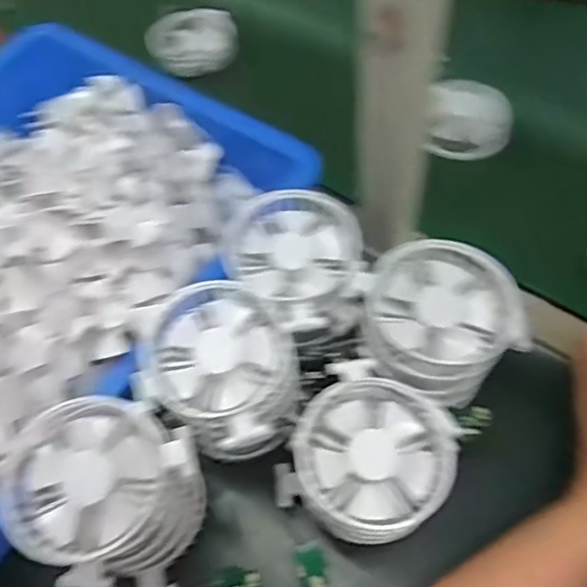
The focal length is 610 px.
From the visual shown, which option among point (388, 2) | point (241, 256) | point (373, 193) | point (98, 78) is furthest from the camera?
point (98, 78)

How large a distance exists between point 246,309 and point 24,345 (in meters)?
0.174

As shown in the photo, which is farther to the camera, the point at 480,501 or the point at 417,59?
the point at 480,501

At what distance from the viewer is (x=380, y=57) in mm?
388

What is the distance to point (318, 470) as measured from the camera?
1.246ft

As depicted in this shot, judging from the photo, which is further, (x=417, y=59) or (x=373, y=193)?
(x=373, y=193)

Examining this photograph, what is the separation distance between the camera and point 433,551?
447 millimetres

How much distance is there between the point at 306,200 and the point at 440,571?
0.931ft

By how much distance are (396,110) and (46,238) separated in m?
0.284

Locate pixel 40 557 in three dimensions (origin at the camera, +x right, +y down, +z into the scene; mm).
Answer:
(-137, 143, 327)

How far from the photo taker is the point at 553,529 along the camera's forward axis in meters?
0.422

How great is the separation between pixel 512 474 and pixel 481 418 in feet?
0.172

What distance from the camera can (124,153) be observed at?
541mm

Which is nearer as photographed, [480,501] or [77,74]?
[480,501]

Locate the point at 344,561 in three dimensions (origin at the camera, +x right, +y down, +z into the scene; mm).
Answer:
(36, 192, 445)

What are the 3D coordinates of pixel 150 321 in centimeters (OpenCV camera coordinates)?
(-10.4, 2.0, 43.6)

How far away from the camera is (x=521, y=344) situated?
0.401 metres

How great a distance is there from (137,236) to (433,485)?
275mm

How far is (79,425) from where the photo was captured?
0.371 m

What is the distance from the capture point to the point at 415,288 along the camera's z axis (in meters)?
0.416

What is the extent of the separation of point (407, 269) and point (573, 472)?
17.8 cm

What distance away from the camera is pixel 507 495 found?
1.463ft

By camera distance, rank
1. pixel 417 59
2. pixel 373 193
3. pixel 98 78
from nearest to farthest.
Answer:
pixel 417 59, pixel 373 193, pixel 98 78
